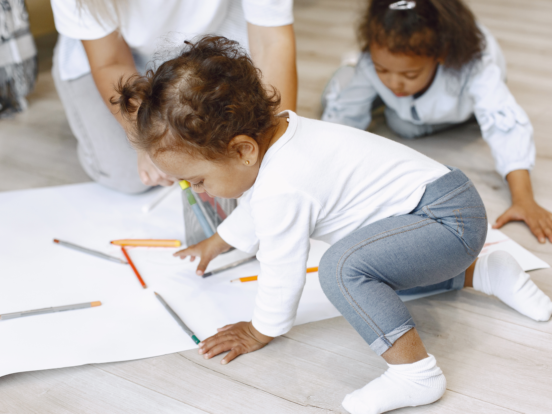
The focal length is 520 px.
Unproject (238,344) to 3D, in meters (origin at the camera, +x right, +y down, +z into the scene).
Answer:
(-0.05, 0.20, 0.77)

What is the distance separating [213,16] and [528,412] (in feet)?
2.88

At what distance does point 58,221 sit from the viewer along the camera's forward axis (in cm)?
107

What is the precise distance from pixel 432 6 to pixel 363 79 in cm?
26

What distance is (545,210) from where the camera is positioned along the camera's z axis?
106 cm

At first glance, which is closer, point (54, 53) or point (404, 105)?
point (404, 105)

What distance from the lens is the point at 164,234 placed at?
1037mm

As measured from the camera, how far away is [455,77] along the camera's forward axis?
1226mm

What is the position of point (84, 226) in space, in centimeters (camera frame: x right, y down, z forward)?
(-38, 4, 106)

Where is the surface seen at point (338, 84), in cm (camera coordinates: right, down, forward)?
(17, -33, 142)

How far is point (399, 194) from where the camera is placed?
2.37ft

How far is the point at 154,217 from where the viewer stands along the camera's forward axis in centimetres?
109

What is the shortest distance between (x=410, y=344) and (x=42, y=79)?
62.7 inches

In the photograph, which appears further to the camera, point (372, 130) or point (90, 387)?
point (372, 130)

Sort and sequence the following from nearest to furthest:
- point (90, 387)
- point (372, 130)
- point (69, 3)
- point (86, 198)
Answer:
point (90, 387), point (69, 3), point (86, 198), point (372, 130)

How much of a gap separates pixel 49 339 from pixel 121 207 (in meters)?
0.38

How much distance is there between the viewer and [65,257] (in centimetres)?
97

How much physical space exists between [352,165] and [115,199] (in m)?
0.64

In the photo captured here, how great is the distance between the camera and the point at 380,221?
2.39 ft

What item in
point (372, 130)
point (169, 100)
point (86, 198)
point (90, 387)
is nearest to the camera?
point (169, 100)

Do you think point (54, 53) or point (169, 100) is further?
point (54, 53)

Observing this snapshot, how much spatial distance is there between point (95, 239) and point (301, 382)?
511 millimetres

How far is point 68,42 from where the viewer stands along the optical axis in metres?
1.15
